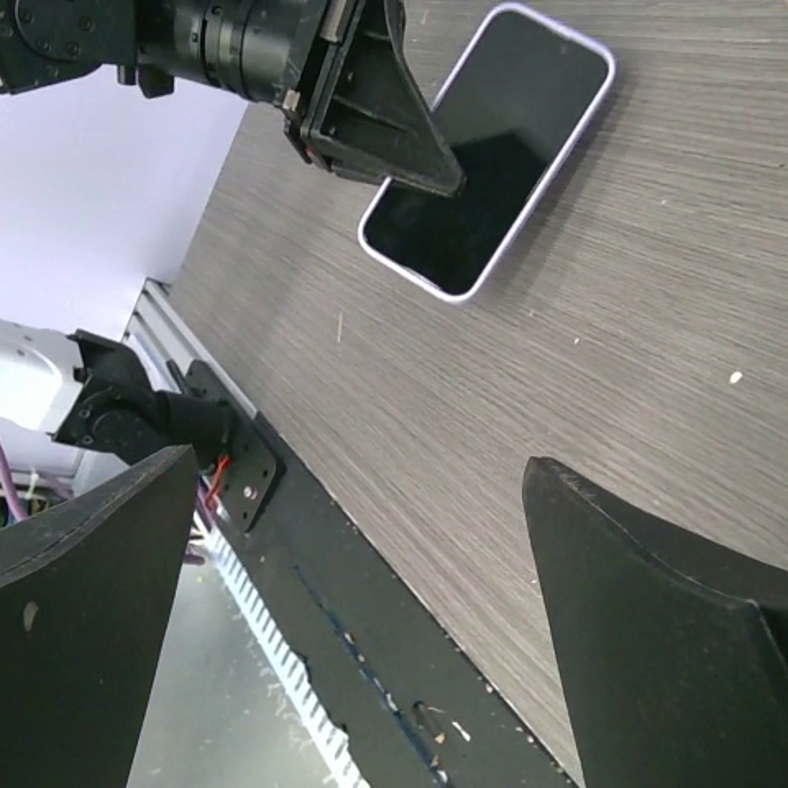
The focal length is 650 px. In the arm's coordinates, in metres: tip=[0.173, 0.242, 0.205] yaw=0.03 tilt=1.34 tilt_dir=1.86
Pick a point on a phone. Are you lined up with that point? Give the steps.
Phone: pixel (514, 107)
Spot straight below the gripper: (691, 542)
Offset right in the picture ~ -0.042 m
Offset up in the picture ~ 0.238 m
Picture right, in the arm's axes = (cos(yaw), sin(yaw)) = (cos(0.03), sin(0.03)) = (1.000, 0.030)
Picture up, in the arm's axes = (-sin(yaw), cos(yaw)) = (-0.030, 1.000)
Move = offset right * picture right + offset up * picture up = -0.042 * (1.000, 0.030) + 0.238 * (-0.030, 1.000) = (-0.049, 0.237) m
Goal = tip + move = (0.173, 0.242) + (-0.049, 0.237) = (0.124, 0.479) m
Distance to move = sqrt((-0.049)**2 + 0.237**2) = 0.242 m
Lined up (within 0.02 m)? 0.242 >= 0.02, so no
